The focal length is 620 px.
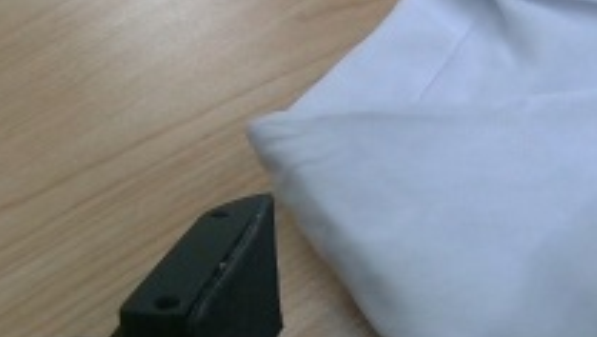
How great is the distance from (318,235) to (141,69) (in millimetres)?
85

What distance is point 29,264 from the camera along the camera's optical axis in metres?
0.141

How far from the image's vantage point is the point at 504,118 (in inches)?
5.01

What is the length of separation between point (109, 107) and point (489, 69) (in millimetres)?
94

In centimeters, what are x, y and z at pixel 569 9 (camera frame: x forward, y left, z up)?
(14.5, -6.6, 3.9)

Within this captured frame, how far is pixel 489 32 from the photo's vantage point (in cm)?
15.4

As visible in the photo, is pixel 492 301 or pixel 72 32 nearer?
pixel 492 301

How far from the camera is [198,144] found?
153mm

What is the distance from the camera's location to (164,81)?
166 millimetres

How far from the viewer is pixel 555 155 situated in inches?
4.61

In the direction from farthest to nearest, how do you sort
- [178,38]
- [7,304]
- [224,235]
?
1. [178,38]
2. [7,304]
3. [224,235]

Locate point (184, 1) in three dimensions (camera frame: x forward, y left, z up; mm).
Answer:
(183, 30, 46)

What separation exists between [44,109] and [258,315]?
0.102 metres

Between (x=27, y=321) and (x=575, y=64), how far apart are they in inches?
5.16

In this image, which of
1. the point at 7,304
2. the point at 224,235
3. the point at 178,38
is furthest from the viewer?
the point at 178,38

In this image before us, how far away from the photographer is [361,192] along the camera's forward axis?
10.5 centimetres

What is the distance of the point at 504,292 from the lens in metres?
0.092

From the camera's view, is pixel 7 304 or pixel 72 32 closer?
pixel 7 304

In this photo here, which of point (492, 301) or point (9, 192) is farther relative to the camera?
point (9, 192)

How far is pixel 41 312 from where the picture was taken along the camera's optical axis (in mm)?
134

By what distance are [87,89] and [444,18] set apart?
92 mm

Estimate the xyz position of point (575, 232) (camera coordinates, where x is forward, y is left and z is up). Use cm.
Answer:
(10.1, -4.8, -1.1)
